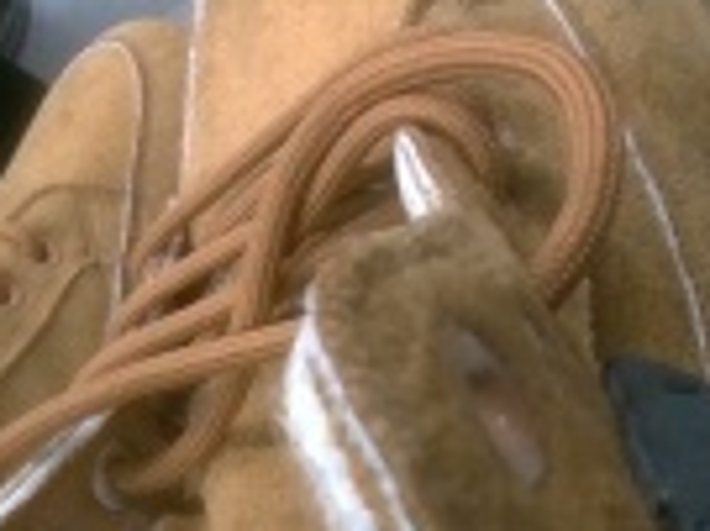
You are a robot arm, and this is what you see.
1. Give me the range from the camera to the surface at 155,76.
A. 16 cm
B. 32 cm
C. 62 cm
B
2. The surface at 370,491 or the surface at 155,191, farther from camera?
A. the surface at 155,191
B. the surface at 370,491
A
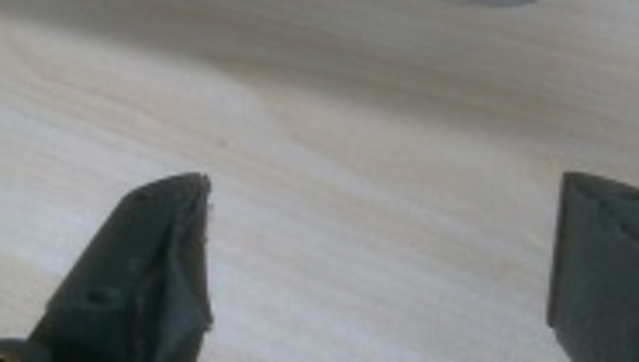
3. Give me the range from the camera to the surface at 1,77.
A. 113 cm
B. 64 cm
C. 20 cm
D. 36 cm
C
